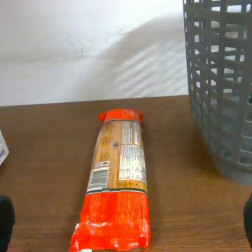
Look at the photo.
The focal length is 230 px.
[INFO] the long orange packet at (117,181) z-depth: 300 mm.
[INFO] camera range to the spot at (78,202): 322 mm.
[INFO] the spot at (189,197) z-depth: 311 mm.
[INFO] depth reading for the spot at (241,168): 300 mm.
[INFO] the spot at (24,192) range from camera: 348 mm.
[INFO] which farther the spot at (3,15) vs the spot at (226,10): The spot at (3,15).
